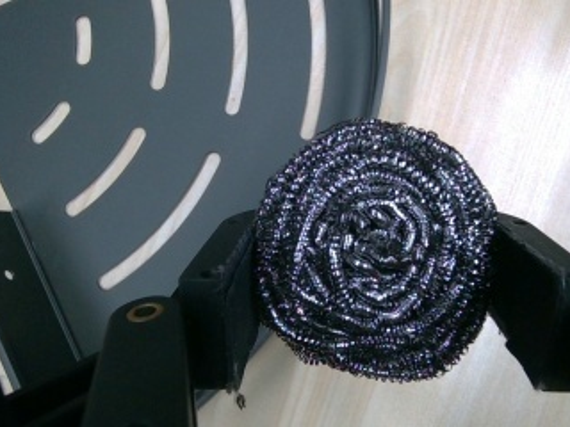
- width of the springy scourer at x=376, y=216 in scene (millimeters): 53
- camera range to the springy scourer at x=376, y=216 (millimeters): 84
